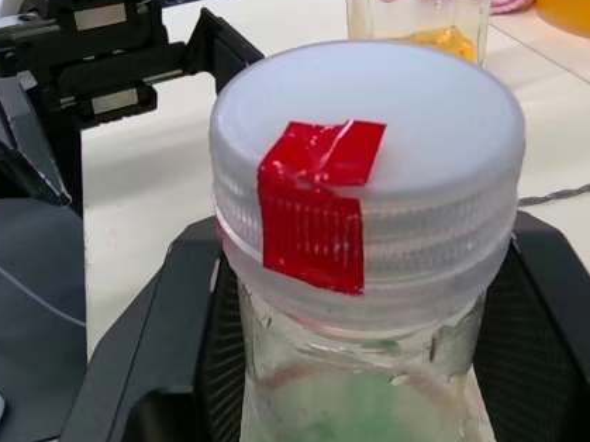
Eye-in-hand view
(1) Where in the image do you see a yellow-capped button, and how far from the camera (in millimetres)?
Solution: I can't answer that: there isn't a yellow-capped button in the photo.
(2) Which is the far one, the spot at pixel <71, 41> or the white cap at pixel <365, 148>? Reply in plain English.
Solution: I think the spot at pixel <71, 41>.
